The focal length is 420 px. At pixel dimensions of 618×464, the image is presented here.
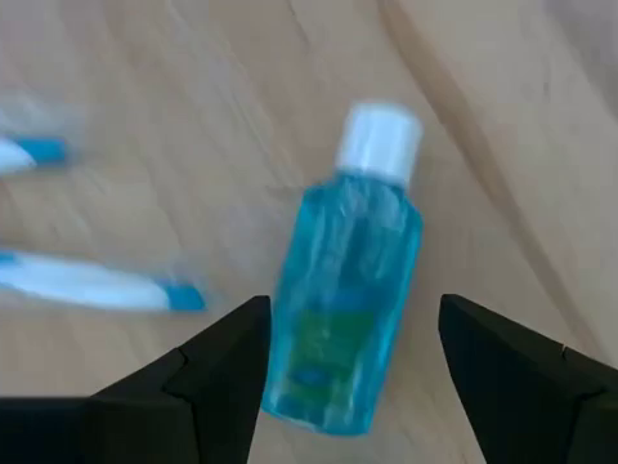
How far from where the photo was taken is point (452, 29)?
0.449 feet

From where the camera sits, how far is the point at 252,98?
14.1cm

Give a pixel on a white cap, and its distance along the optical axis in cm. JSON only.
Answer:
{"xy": [379, 138], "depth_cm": 12.5}

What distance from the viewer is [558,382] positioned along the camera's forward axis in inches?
2.42

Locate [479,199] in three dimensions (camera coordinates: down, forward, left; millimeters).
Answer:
(-10, 131, -54)

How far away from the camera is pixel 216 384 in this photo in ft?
0.217

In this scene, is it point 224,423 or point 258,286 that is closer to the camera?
point 224,423

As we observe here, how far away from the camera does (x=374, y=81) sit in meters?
0.138

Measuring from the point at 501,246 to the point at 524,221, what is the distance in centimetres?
1.1

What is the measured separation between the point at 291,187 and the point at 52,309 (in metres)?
0.091

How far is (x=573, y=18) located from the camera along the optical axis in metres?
0.133

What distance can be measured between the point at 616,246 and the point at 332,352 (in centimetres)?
9.3

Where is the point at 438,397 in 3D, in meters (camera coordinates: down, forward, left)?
(0.051, 0.126, -0.040)

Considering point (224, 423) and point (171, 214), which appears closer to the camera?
point (224, 423)

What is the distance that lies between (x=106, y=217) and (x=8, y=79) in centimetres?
6.4

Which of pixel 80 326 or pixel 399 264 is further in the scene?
pixel 80 326

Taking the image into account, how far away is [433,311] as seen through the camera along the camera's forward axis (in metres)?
0.129

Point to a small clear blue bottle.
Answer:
(344, 303)

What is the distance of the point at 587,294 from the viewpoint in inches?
4.93
